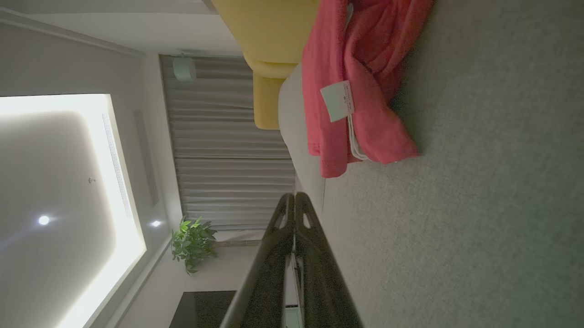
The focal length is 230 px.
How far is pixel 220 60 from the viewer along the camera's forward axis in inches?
129.27

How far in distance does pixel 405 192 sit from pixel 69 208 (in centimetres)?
299.7

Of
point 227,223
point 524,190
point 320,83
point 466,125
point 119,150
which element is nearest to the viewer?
point 524,190

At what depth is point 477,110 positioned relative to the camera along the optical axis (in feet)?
0.39

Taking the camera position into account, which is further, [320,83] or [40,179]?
[40,179]

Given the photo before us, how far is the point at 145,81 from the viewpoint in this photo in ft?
10.68

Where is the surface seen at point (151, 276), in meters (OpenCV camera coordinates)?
(-2.048, 1.381, 3.210)

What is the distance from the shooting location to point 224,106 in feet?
11.58

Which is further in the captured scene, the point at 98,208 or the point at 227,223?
the point at 227,223

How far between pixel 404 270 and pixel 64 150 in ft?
9.92

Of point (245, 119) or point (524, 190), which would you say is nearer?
point (524, 190)

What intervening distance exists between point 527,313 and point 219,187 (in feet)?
13.64

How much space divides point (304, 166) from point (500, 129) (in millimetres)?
672

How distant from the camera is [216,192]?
13.253 ft

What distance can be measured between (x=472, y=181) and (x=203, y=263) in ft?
12.75

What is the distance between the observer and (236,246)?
367.3 centimetres

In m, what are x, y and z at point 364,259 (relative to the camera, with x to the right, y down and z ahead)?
(0.078, 0.084, 0.241)

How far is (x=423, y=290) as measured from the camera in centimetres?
16.0

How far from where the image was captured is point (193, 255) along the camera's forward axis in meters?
3.32

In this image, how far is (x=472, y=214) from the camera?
124mm

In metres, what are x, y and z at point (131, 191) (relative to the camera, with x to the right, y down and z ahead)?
(-2.255, 0.129, 3.103)

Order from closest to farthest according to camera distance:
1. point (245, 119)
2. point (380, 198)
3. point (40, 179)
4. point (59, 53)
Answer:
1. point (380, 198)
2. point (40, 179)
3. point (59, 53)
4. point (245, 119)

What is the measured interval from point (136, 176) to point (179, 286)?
1.69 m
